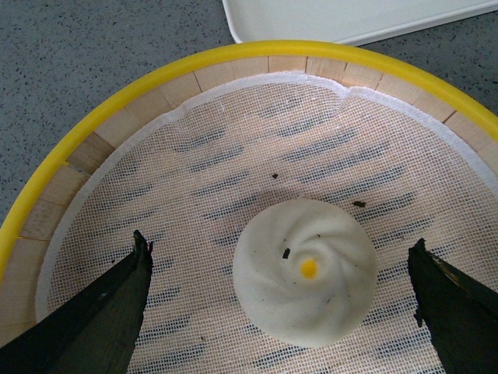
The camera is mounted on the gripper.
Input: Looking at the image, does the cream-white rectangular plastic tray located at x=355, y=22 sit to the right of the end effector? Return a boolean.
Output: True
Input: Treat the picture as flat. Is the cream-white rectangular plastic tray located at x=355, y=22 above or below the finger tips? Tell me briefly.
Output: The cream-white rectangular plastic tray located at x=355, y=22 appears above the finger tips in the picture.
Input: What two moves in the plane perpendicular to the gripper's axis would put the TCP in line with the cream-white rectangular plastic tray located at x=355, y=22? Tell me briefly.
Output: It's 6cm right and 6cm up in the gripper's frame.
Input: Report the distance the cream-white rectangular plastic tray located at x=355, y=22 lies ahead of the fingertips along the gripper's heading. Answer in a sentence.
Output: The fingertips would come level with the cream-white rectangular plastic tray located at x=355, y=22 after a forward move of 16cm.
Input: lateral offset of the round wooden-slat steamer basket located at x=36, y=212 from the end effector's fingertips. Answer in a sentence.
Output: For the fingers to line up with the round wooden-slat steamer basket located at x=36, y=212, the hand should shift 10cm left.
